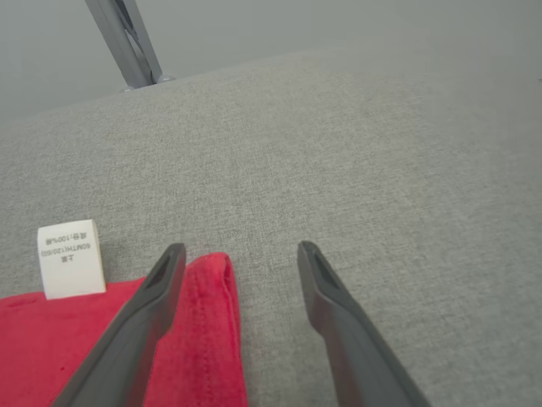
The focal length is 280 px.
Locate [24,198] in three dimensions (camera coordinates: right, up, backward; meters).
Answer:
(-0.154, 0.003, -0.155)

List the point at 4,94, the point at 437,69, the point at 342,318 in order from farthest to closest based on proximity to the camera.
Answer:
the point at 4,94 → the point at 437,69 → the point at 342,318

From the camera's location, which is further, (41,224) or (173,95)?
(173,95)

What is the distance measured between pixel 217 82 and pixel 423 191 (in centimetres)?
18.2

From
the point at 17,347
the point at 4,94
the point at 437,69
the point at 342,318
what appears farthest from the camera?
the point at 4,94

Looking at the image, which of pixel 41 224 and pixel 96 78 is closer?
pixel 41 224

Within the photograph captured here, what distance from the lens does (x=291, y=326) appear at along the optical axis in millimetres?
105

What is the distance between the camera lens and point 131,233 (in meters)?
0.134

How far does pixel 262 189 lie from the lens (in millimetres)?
148

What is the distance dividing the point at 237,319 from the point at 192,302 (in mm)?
19

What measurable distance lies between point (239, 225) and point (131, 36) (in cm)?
49.9

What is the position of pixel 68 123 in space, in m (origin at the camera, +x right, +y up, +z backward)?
(-0.172, 0.068, -0.215)

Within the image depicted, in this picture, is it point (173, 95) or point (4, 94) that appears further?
point (4, 94)

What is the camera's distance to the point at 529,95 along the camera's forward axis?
0.202 m

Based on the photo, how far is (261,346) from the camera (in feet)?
0.331

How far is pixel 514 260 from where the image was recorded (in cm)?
12.4

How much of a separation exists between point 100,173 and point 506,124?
25.0 cm

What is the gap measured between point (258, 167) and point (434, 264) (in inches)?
3.74

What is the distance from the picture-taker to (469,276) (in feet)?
0.396

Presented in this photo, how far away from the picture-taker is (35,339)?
0.330ft

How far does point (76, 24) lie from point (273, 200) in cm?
50.8

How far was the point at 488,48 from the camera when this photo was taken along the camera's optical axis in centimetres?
25.5

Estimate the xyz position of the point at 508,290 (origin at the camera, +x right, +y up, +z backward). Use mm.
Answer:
(93, -34, -117)
